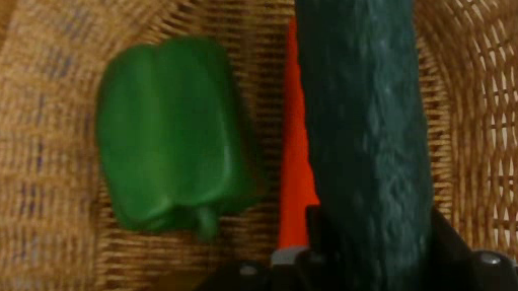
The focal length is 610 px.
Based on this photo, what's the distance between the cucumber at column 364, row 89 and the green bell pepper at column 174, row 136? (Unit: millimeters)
Just about 141 mm.

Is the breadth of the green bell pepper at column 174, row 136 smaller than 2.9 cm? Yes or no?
no

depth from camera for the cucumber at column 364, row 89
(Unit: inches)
I'd estimate 5.5 in.

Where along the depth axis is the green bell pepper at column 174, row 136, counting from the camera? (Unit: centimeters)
It's 26.6 cm away.

